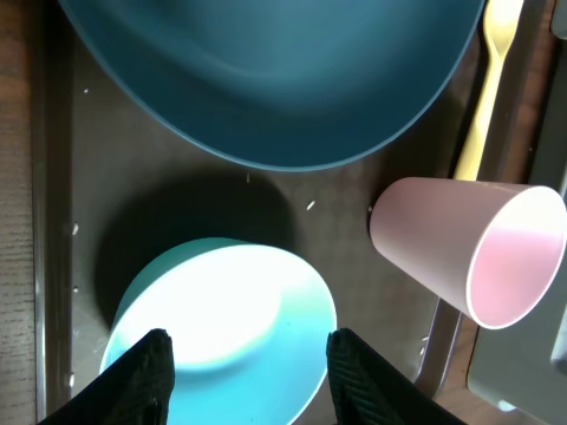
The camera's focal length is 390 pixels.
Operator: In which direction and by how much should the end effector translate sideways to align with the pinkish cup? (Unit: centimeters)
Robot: right by 10.6
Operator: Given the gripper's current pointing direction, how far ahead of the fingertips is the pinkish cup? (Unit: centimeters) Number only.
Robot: 8.6
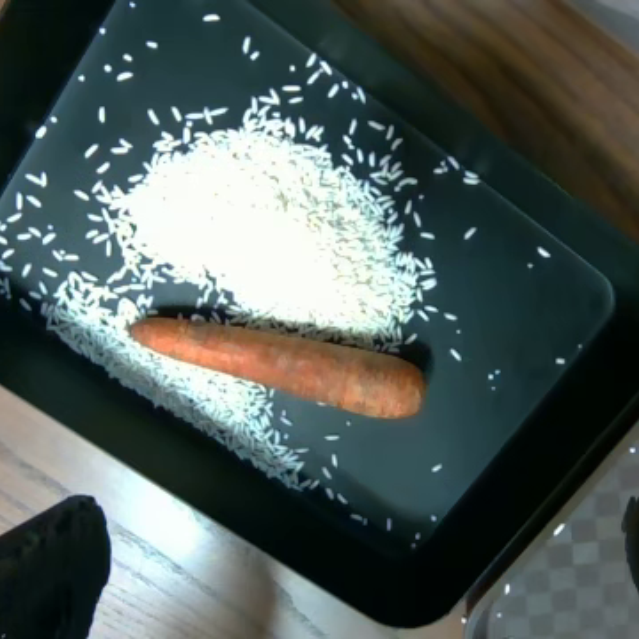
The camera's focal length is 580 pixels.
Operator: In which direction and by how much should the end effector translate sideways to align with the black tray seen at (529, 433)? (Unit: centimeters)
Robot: right by 7.7
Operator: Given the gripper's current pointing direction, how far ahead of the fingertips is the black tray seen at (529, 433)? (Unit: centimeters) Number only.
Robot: 14.5
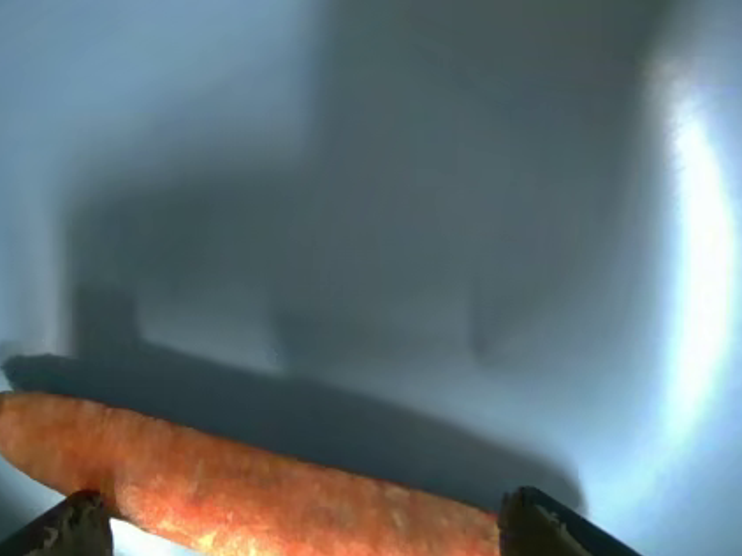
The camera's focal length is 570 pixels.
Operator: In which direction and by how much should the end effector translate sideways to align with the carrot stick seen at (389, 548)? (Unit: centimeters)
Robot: right by 1.6
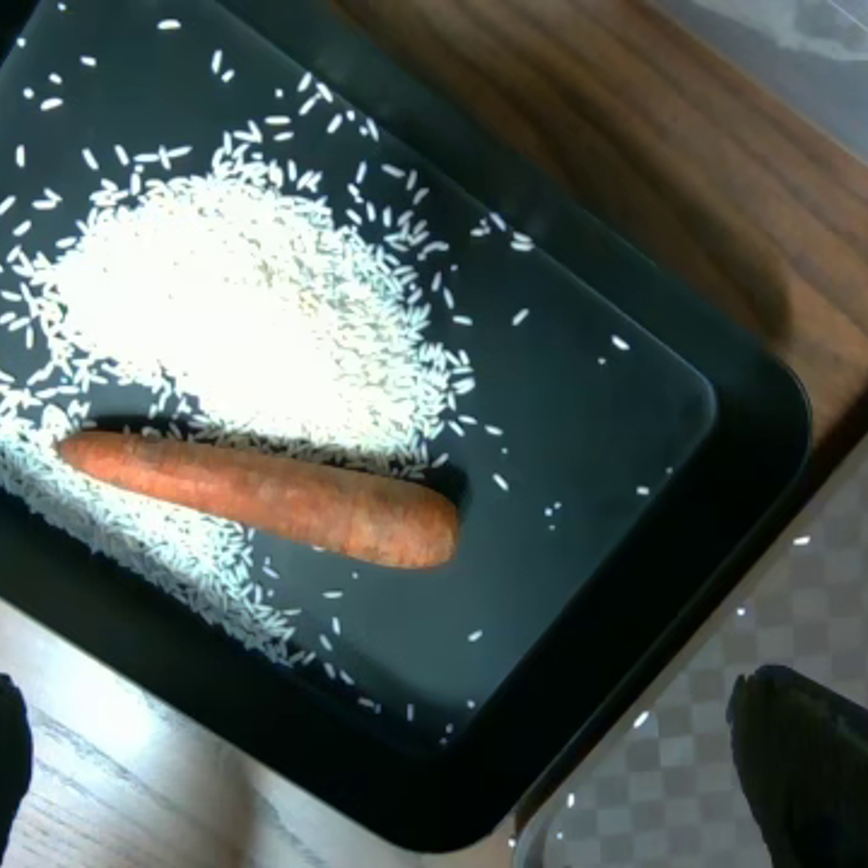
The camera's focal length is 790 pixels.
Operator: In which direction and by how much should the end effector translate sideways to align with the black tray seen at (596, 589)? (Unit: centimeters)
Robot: right by 7.5
